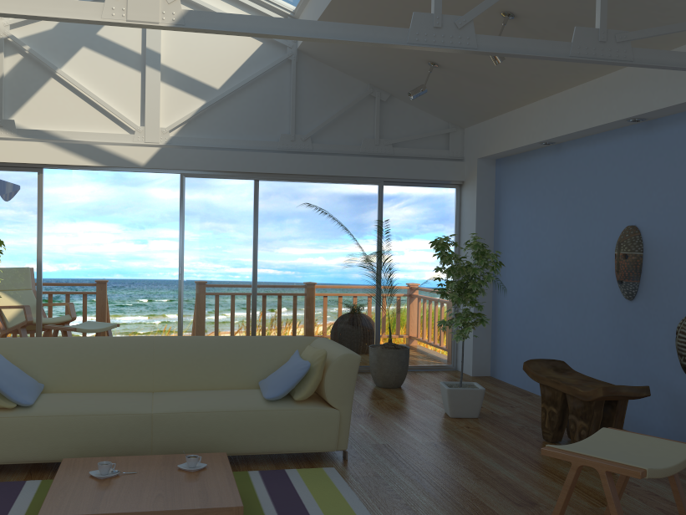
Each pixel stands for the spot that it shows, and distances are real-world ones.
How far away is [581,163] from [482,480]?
118 inches

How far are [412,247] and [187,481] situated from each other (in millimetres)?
4872

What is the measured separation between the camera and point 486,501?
3.78m

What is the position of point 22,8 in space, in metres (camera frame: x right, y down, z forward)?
(-1.37, -1.06, 3.13)

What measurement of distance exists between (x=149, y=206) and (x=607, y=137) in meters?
9.56

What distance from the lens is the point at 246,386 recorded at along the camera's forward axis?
4851 mm

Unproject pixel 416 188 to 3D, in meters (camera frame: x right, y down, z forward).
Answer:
(0.77, -0.72, 7.82)

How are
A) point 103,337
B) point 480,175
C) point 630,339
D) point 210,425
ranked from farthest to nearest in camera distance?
point 480,175 > point 630,339 > point 103,337 > point 210,425

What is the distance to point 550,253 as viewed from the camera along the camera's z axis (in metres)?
6.50

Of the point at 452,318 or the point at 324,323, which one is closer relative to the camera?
the point at 452,318

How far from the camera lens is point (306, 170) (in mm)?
7402

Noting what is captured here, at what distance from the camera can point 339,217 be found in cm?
757

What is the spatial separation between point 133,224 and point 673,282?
1041 centimetres

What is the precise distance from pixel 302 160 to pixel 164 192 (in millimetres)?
6801

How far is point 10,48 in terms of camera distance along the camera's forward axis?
268 inches

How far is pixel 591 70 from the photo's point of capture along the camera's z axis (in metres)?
5.42

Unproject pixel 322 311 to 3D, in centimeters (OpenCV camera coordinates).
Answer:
(-21, 55, 754)

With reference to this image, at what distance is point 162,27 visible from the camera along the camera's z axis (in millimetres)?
3257

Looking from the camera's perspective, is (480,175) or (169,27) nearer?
(169,27)

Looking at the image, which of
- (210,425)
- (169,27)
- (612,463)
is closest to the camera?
(612,463)

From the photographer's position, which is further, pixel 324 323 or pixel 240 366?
pixel 324 323

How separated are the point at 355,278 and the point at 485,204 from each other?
1.51 metres

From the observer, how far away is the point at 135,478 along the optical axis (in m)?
3.30
